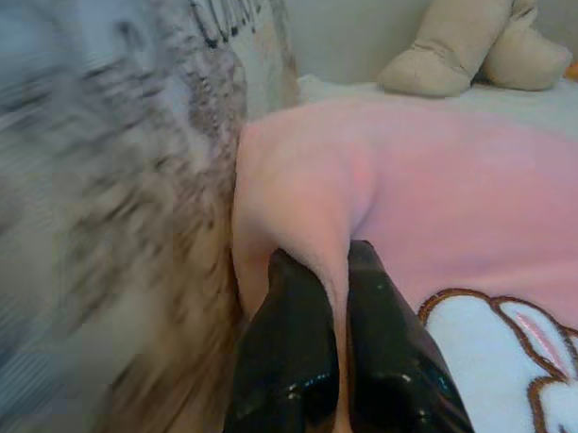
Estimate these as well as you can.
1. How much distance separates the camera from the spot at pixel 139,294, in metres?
approx. 0.103 metres
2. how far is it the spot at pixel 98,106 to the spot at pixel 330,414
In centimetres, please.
approx. 8.9 centimetres
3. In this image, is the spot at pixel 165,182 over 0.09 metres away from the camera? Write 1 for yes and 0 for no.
1
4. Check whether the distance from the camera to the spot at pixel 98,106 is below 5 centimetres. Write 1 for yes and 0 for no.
0
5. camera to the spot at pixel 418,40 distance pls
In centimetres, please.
approx. 97.1 centimetres
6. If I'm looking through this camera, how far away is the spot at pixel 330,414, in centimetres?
approx. 6.4 centimetres
